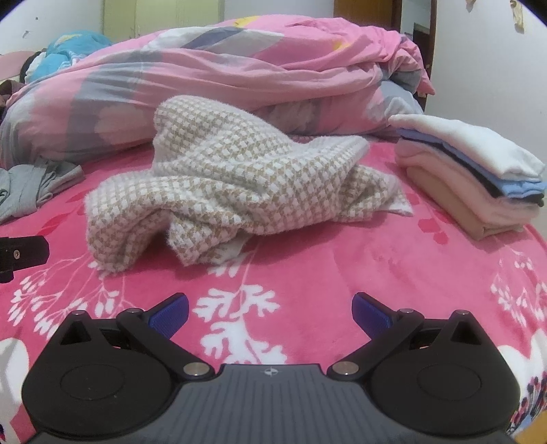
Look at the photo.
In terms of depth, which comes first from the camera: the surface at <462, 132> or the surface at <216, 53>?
the surface at <462, 132>
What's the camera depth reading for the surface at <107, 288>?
approximately 19.1 centimetres
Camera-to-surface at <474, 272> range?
approximately 24.2 centimetres
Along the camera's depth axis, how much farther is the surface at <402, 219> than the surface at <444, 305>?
approximately 12.8 centimetres
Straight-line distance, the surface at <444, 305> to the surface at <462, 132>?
approximately 25.5 centimetres
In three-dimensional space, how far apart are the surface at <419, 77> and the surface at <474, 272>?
approximately 68.3 centimetres
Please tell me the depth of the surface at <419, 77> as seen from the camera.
approximately 58.6 centimetres
